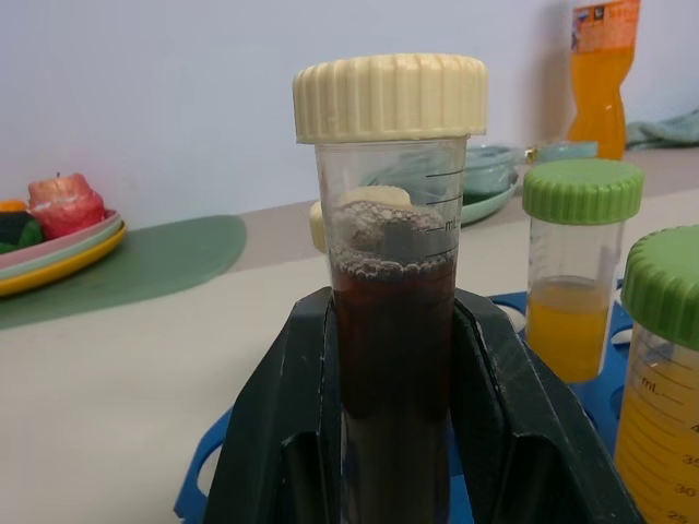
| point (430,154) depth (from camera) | 2.7 inches |
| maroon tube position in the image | (391,307) |
